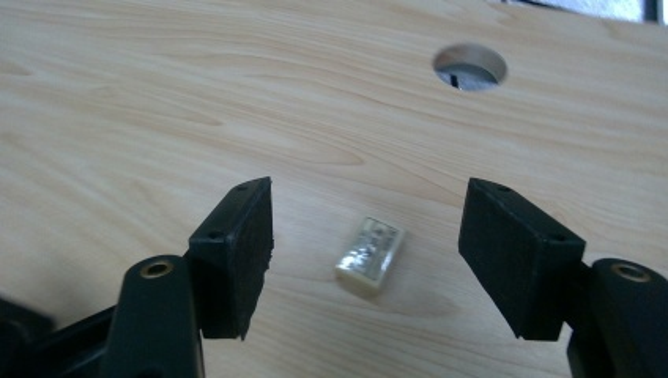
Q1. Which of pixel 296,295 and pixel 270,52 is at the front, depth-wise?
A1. Pixel 296,295

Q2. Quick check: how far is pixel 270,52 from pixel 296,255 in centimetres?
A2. 16.6 centimetres

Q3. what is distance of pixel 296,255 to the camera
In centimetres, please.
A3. 17.3 centimetres

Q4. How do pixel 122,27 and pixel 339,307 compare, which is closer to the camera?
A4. Pixel 339,307

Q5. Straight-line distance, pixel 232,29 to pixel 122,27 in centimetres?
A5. 10.1 centimetres

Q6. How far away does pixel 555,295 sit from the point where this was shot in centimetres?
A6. 7.4 centimetres

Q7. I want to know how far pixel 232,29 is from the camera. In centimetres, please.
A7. 28.1 centimetres

